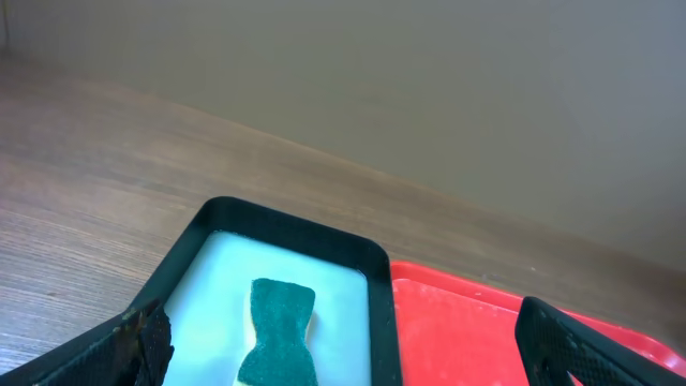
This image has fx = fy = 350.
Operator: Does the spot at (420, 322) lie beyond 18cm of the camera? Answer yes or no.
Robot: Yes
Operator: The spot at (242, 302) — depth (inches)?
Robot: Approximately 11.5in
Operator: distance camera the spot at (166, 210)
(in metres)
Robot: Approximately 0.360m
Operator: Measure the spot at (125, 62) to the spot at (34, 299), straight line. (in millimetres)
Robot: Approximately 450mm
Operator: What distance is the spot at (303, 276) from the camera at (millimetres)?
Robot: Approximately 343mm
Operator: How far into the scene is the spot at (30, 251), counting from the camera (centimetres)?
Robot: Approximately 26.9cm
